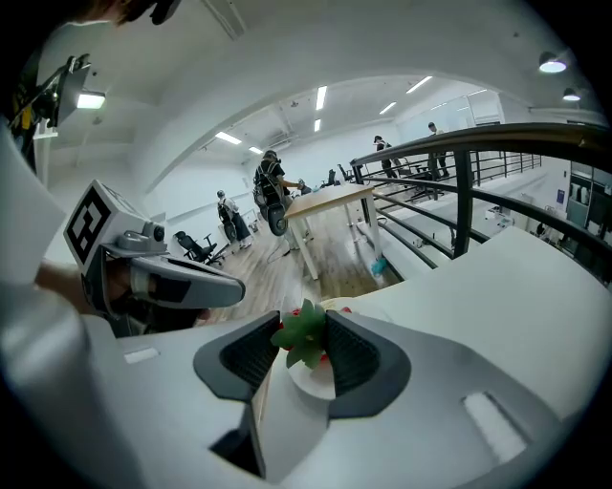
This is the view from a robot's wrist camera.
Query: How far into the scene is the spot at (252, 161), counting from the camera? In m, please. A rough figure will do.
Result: 5.33 meters
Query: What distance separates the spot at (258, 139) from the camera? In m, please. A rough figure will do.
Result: 4.52 meters
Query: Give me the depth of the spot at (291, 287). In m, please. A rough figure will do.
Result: 1.59 meters
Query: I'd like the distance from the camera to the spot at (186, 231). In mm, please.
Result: 2976 millimeters
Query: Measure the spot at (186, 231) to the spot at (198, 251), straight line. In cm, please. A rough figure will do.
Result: 82 centimeters
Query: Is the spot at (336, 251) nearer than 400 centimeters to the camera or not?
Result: yes
